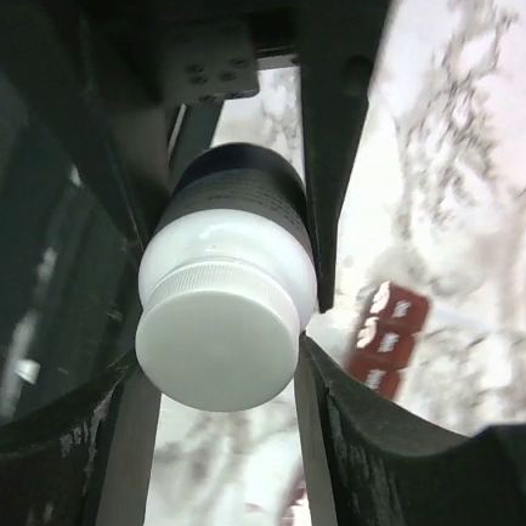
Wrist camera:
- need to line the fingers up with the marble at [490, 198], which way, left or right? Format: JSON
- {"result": "right"}
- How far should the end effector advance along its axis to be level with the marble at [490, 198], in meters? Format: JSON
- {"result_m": 0.216}
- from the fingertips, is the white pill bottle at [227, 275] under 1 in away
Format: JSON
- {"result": false}
